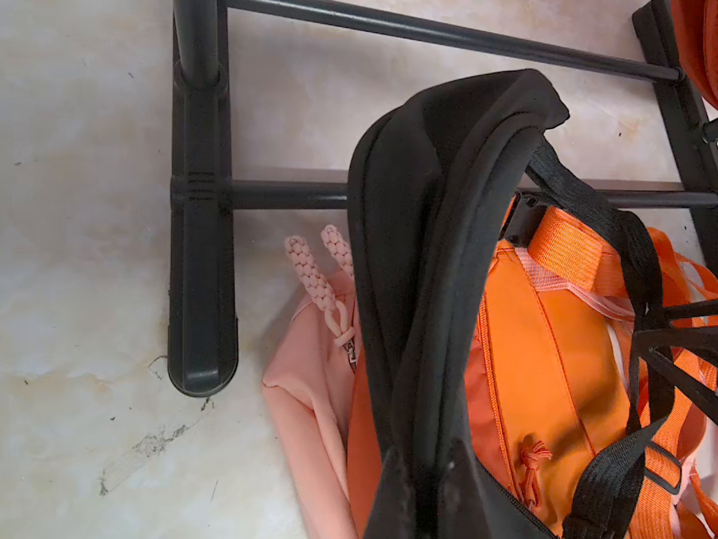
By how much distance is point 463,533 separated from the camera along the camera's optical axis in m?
0.070

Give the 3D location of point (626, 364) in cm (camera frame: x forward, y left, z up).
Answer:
(38.3, -24.7, -8.2)

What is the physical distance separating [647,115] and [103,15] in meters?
0.574

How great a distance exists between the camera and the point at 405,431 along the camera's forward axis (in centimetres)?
9.1

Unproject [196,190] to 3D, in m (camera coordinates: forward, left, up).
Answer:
(0.293, 0.101, 0.049)

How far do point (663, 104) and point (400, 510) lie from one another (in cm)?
62.4

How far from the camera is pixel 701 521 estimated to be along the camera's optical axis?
1.240 feet

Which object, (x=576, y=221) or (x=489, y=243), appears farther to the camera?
(x=576, y=221)

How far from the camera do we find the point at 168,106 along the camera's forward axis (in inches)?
13.19

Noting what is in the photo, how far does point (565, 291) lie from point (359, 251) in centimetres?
30.8

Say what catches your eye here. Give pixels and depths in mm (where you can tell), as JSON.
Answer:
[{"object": "bag", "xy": [416, 256]}, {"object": "strap", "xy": [620, 236], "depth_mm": 345}]

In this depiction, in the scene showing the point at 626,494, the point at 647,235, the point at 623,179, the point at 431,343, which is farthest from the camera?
the point at 623,179

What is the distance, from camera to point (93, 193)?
0.311 m

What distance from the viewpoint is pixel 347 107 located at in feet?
1.239

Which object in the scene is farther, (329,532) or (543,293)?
(543,293)

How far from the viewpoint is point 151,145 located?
1.074 ft

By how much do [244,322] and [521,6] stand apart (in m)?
0.446

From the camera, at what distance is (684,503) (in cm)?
38.3
